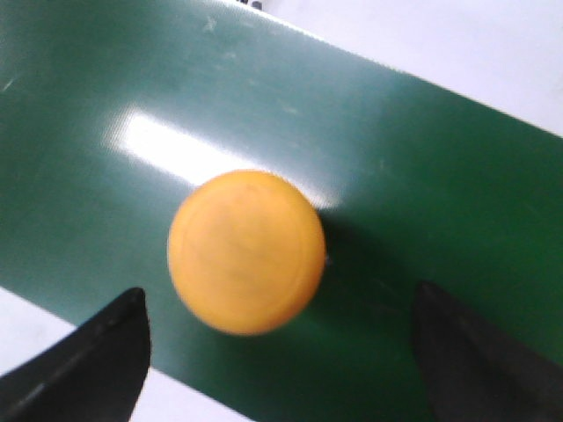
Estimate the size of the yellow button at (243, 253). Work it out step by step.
True size ≈ 4.1 cm
Edge pixels: (182, 300), (310, 204)
Apparent size = √((310 - 182)² + (300 - 204)²) = 160 px
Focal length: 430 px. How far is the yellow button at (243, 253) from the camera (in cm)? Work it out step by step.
Distance from the camera = focal length × true size / apparent size = 430 × 4.1 / 160 = 11.0 cm
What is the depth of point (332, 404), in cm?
17.0
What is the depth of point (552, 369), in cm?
7.4
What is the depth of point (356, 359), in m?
0.171
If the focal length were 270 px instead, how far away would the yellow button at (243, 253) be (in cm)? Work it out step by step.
Distance from the camera = focal length × true size / apparent size = 270 × 4.1 / 160 = 6.9 cm
